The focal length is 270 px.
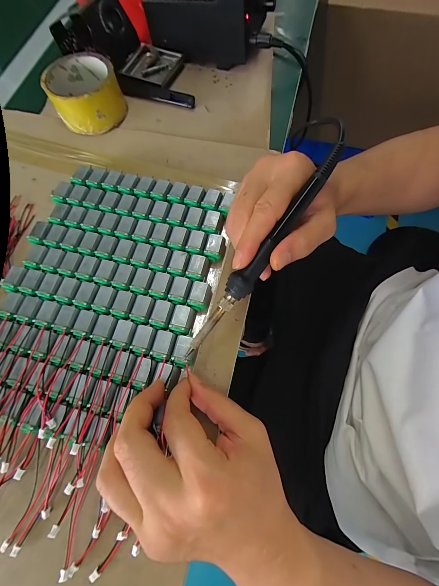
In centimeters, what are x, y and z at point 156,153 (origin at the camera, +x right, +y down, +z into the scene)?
(-7.8, -17.3, 33.6)

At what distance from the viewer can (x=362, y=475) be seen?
303 millimetres

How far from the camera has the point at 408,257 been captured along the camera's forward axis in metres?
0.929

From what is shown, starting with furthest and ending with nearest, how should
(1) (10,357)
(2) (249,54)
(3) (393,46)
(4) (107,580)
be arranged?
(3) (393,46) → (2) (249,54) → (1) (10,357) → (4) (107,580)

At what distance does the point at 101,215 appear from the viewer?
293mm

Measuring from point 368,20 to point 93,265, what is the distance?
0.840 m

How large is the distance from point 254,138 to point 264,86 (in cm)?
10.5

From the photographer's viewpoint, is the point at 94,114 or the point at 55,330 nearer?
the point at 55,330

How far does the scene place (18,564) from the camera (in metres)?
0.202

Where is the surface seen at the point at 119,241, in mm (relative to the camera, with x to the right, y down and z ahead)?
(-104, -54, 283)

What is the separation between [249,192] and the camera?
22.2cm

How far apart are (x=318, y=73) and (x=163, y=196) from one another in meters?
0.739

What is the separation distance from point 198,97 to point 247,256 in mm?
293

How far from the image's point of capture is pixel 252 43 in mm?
364

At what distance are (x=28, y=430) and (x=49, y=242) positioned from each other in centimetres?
17.8

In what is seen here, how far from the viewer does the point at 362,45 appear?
68.2 cm

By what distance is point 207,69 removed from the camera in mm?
393

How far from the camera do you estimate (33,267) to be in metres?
0.274

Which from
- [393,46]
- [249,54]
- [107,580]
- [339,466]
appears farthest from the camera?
[393,46]

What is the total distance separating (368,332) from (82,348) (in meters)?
0.336

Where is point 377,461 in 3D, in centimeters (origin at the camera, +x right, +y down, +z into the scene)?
(16.8, 17.9, 28.8)

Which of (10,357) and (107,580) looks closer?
(107,580)

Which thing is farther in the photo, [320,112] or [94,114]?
[320,112]
